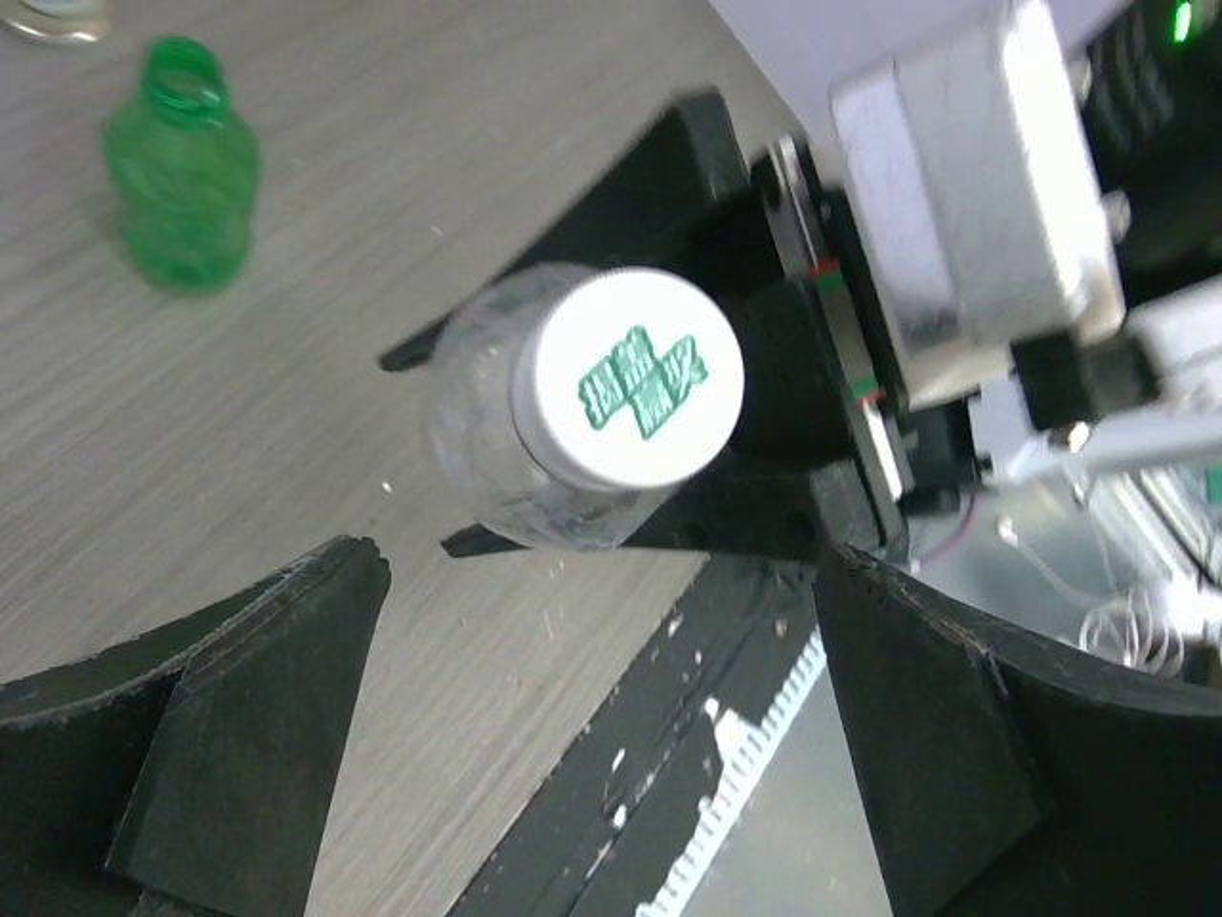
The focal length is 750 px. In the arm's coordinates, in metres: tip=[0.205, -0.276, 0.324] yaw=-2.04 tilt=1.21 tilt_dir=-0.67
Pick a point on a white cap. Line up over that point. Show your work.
White cap: at (636, 377)
Going straight down, the gripper lands at: (337, 634)
Gap right in the picture ~ -0.017 m, after correcting for the viewing angle (in raw pixels, the point is right of the landing spot)
Gap up in the picture ~ 0.018 m
Picture right, in the arm's axes = (cos(yaw), sin(yaw)) = (cos(-2.04), sin(-2.04)) = (-0.452, -0.892)
Picture up, in the arm's axes = (-sin(yaw), cos(yaw)) = (0.892, -0.452)
Move = gap right * picture right + gap up * picture up = -0.017 * (-0.452, -0.892) + 0.018 * (0.892, -0.452) = (0.024, 0.007) m
Target = tip + move = (0.205, -0.276) + (0.024, 0.007) = (0.229, -0.269) m
Distance to move = sqrt(0.024**2 + 0.007**2) = 0.025 m
Lined up before moving (within 0.02 m)? 0.025 >= 0.02, so no
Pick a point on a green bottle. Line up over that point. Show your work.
Green bottle: at (182, 163)
Going straight down, the gripper lands at: (337, 634)
Gap right in the picture ~ -0.099 m
Gap up in the picture ~ 0.181 m
Picture right, in the arm's axes = (cos(yaw), sin(yaw)) = (cos(-2.04), sin(-2.04)) = (-0.452, -0.892)
Picture up, in the arm's axes = (-sin(yaw), cos(yaw)) = (0.892, -0.452)
Move = gap right * picture right + gap up * picture up = -0.099 * (-0.452, -0.892) + 0.181 * (0.892, -0.452) = (0.206, 0.006) m
Target = tip + move = (0.205, -0.276) + (0.206, 0.006) = (0.411, -0.270) m
Distance to move = sqrt(0.206**2 + 0.006**2) = 0.206 m
Lined up before moving (within 0.02 m)? 0.206 >= 0.02, so no
